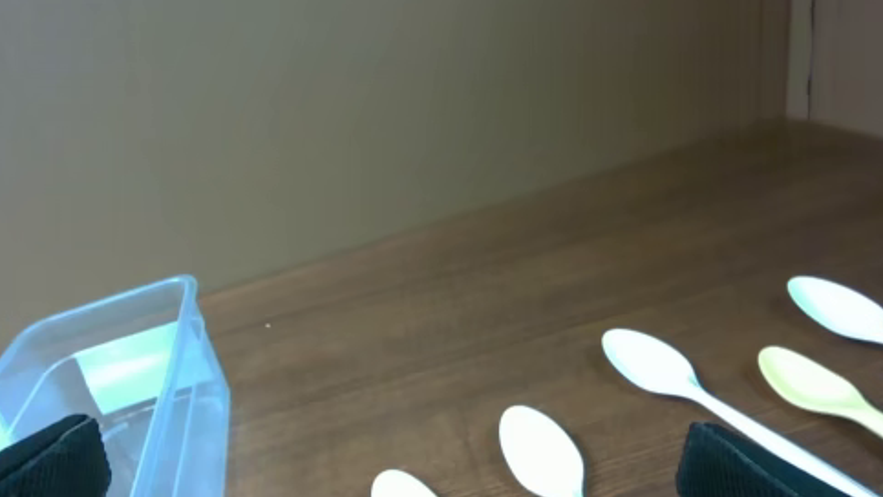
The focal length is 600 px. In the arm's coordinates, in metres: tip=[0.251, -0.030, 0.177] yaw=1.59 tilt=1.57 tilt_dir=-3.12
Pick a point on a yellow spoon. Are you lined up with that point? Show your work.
Yellow spoon: pixel (805, 382)
Where the gripper would land if lowered vertically: below the image
Gap right in the image ≈ 0.180 m
Gap up in the image ≈ 0.184 m
Image right, in the arm's axes = (cos(yaw), sin(yaw)) = (cos(1.59), sin(1.59)) = (-0.019, 1.000)
Image up, in the arm's axes = (-sin(yaw), cos(yaw)) = (-1.000, -0.019)
Move = gap right · image right + gap up · image up = 0.180 · (-0.019, 1.000) + 0.184 · (-1.000, -0.019) = (-0.187, 0.177) m
Target = tip + move = (0.251, -0.030) + (-0.187, 0.177) = (0.064, 0.147) m
Length of the move = √((-0.187)² + 0.177²) = 0.257 m
Lined up (within 0.02 m)? 0.257 ≥ 0.02, so no
